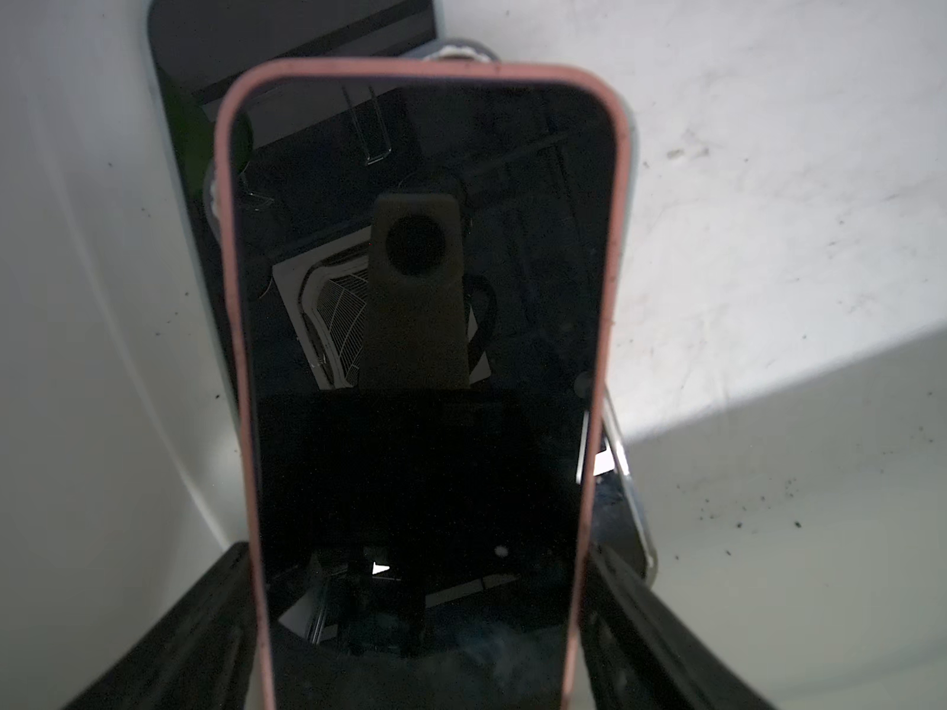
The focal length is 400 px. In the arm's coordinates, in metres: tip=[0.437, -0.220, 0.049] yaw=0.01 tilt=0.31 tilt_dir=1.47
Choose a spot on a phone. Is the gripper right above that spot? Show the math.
Phone: pixel (451, 583)
Where the gripper would land: (421, 569)
Error right in the image ≈ 0.006 m
Error up in the image ≈ 0.005 m (measured in the arm's xy plane; from this camera angle, the point appears below the landing spot)
Image right, in the arm's axes = (cos(yaw), sin(yaw)) = (cos(0.01), sin(0.01)) = (1.000, 0.010)
Image up, in the arm's axes = (-sin(yaw), cos(yaw)) = (-0.010, 1.000)
Move = error right · image right + error up · image up = 0.006 · (1.000, 0.010) + 0.005 · (-0.010, 1.000) = (0.006, 0.005) m
Target = tip + move = (0.437, -0.220) + (0.006, 0.005) = (0.443, -0.215) m
Distance to move = √(0.006² + 0.005²) = 0.008 m
Lined up (within 0.02 m)? 0.008 < 0.02, so yes
